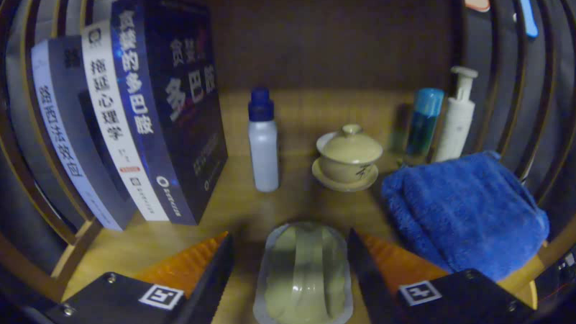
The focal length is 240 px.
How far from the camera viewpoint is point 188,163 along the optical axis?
213 mm

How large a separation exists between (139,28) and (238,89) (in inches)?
7.53

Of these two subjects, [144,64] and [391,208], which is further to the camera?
[391,208]

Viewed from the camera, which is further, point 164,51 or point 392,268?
point 164,51

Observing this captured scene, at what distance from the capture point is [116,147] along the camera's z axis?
170 mm

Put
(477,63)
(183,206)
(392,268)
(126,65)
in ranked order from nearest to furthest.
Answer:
(392,268), (126,65), (183,206), (477,63)

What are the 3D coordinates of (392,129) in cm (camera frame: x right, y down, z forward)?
(17.1, -6.0, 35.6)

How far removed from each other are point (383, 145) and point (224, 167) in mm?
256

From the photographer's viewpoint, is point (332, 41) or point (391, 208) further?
point (332, 41)

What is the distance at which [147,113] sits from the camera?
15.5cm

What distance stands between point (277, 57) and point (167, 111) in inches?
7.15

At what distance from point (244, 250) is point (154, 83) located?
0.595ft

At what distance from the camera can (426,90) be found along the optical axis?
25.7 centimetres

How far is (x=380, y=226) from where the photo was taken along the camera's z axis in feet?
0.73

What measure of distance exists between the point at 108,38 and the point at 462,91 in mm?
406

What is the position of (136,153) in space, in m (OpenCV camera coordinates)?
(-0.131, -0.007, 0.175)

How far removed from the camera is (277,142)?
0.827ft

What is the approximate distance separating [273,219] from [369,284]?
0.15 meters

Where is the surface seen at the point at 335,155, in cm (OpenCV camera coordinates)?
(5.4, -0.9, 26.4)

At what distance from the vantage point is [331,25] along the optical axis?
26.1 centimetres

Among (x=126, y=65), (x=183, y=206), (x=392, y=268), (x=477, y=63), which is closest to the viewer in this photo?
(x=392, y=268)

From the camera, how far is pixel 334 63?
0.960ft

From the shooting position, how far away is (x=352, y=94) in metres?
0.32
